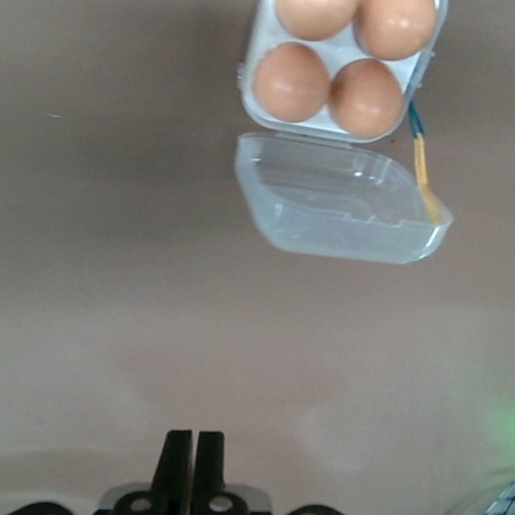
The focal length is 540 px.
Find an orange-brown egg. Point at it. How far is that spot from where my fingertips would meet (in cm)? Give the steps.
Where the fingertips would meet: at (195, 463), depth ≈ 16.4 cm
Orange-brown egg: at (367, 95), depth ≈ 29.6 cm
Ahead = object depth − fingertip depth = 29.6 − 16.4 = 13.2 cm
Right of the fingertips ≈ 8.7 cm
Down from the fingertips ≈ -15.4 cm
Distance = √(ahead² + right² + down²) = √(13.2² + 8.7² + (-15.4)²) = 22.1 cm
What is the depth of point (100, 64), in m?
0.32
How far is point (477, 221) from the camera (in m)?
0.43
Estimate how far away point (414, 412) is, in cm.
59.1
